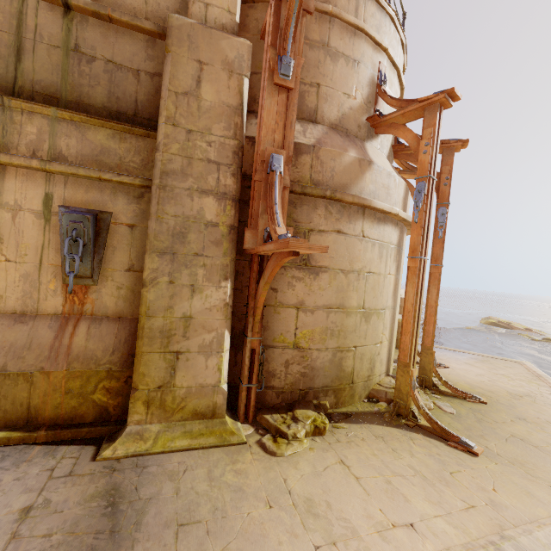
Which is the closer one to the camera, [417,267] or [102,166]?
[102,166]

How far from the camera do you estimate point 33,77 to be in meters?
3.40

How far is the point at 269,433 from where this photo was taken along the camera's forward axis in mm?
3574

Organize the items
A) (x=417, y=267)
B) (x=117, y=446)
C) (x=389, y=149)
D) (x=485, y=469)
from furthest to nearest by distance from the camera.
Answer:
(x=389, y=149) > (x=417, y=267) > (x=485, y=469) > (x=117, y=446)

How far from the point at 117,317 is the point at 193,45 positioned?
3705 millimetres

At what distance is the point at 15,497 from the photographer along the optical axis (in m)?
2.33

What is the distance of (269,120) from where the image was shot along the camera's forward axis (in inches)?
133

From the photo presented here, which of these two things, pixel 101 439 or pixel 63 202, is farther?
pixel 63 202

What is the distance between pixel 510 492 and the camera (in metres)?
2.93

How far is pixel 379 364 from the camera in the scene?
5.04m

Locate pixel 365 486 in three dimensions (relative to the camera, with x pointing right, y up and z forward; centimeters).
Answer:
(92, -216, 282)

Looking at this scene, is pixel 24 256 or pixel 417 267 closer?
pixel 24 256

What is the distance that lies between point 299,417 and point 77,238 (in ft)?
11.6

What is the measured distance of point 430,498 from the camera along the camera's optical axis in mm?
2740

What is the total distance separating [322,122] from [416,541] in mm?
5203

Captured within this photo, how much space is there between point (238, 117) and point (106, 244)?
2.45 metres

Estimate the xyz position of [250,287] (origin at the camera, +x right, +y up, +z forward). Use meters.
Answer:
(-0.34, -0.17, 3.76)

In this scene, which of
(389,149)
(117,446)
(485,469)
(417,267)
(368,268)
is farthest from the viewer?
(389,149)

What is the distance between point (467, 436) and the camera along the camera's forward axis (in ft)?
13.0

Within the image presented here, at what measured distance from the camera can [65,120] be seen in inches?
132

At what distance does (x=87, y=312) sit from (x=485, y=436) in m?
5.79

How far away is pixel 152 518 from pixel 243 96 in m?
4.75

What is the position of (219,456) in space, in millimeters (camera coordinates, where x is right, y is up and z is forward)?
(-625, -2009, 3055)
